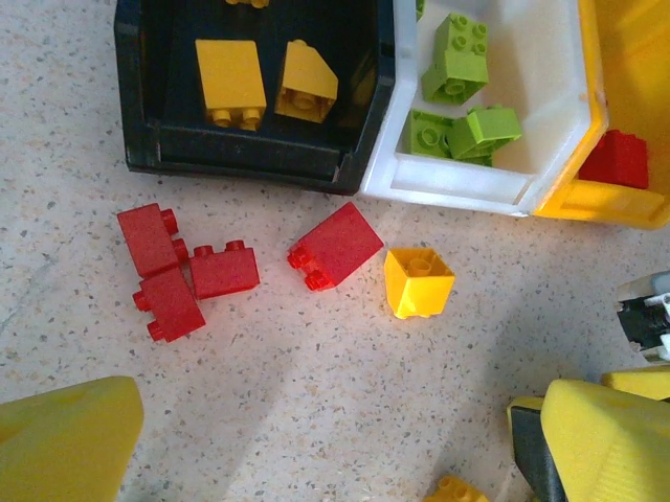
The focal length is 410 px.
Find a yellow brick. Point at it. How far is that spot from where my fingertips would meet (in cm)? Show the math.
Where the fingertips would meet: pixel (340, 399), depth ≈ 9.3 cm
Yellow brick: pixel (233, 93), depth ≈ 21.3 cm
Ahead = object depth - fingertip depth = 21.3 - 9.3 = 12.0 cm
Right of the fingertips ≈ -5.4 cm
Down from the fingertips ≈ -11.7 cm
Straight-line distance = √(ahead² + right² + down²) = √(12.0² + (-5.4)² + (-11.7)²) = 17.6 cm
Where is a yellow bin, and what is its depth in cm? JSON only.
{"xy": [633, 28], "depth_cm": 32.0}
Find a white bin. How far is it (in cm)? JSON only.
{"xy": [536, 54], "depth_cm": 25.7}
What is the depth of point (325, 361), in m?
0.238
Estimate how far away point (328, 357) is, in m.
0.239
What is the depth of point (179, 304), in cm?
19.1
